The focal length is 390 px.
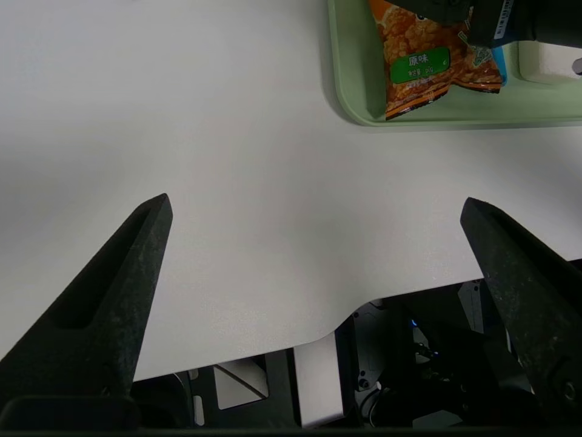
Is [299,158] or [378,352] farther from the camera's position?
[378,352]

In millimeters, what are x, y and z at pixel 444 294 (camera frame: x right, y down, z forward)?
(175, 86, 445)

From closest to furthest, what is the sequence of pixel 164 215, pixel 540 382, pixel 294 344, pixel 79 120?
pixel 540 382 → pixel 164 215 → pixel 79 120 → pixel 294 344

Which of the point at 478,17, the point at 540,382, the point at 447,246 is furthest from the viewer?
the point at 447,246

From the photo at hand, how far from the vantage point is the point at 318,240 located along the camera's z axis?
30.9cm

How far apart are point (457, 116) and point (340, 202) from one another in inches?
5.53

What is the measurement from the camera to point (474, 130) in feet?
1.182

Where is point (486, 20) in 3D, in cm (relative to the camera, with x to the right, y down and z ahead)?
(11.4, -11.5, 22.7)

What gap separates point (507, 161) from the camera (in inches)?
14.69

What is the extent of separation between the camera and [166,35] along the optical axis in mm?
270

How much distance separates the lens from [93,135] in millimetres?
256

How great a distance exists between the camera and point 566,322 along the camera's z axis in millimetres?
78

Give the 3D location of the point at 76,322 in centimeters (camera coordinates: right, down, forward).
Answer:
(-4.3, 2.1, 7.6)

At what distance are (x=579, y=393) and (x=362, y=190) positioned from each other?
0.253 m

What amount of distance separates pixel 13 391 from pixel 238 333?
0.770ft

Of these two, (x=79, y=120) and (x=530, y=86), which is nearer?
(x=79, y=120)

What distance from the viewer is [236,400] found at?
39.1 cm

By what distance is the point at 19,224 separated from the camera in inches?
9.52

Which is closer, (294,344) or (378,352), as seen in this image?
(294,344)

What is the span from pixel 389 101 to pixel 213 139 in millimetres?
138

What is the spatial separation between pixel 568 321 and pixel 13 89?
29.9 centimetres

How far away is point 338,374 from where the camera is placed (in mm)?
420

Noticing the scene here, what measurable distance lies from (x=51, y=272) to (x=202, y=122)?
141mm
